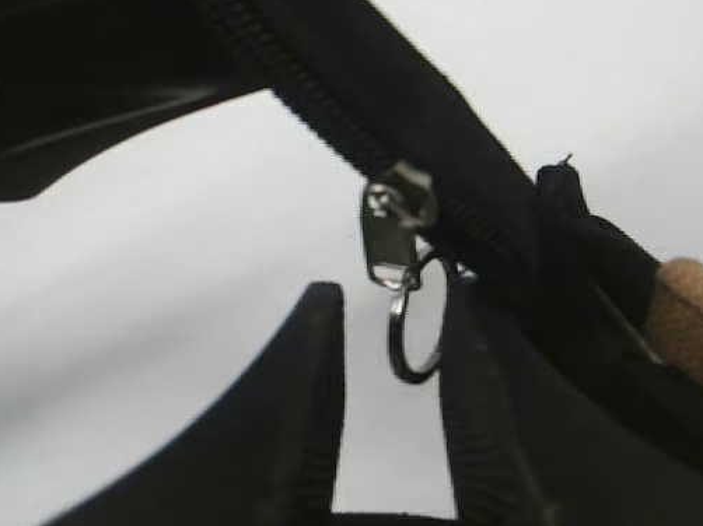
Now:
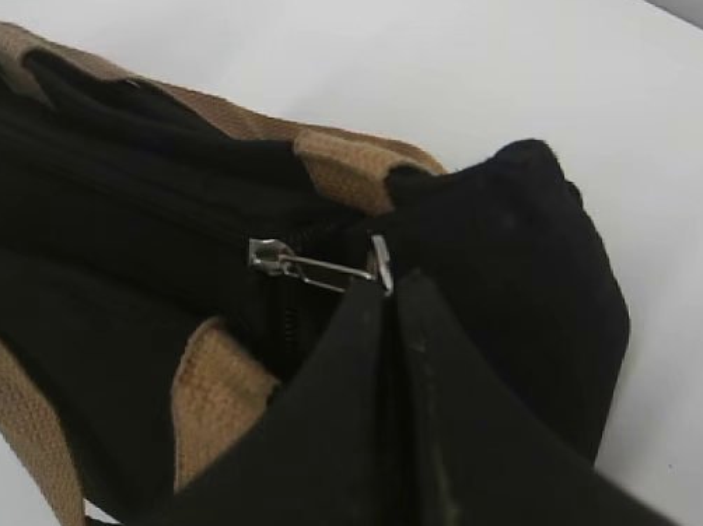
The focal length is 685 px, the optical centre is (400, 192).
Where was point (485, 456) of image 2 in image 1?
on the gripper
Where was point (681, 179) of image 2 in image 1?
out of view
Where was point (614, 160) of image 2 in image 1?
out of view
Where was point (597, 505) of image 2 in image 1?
on the gripper
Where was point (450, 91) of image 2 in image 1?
out of view
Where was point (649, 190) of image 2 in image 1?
out of view
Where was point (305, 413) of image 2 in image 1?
on the gripper
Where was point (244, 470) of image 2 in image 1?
on the gripper
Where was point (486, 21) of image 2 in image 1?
out of view
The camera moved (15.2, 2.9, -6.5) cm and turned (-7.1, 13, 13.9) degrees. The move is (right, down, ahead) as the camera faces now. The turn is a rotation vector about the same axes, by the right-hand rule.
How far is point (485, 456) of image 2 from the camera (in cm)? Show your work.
Same point in image 1: it moves with the camera, so can't triangulate
Estimated depth ≈ 7.0 cm
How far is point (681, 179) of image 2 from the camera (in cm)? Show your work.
Same point in image 1: out of view, so can't triangulate
Estimated depth ≈ 32.0 cm
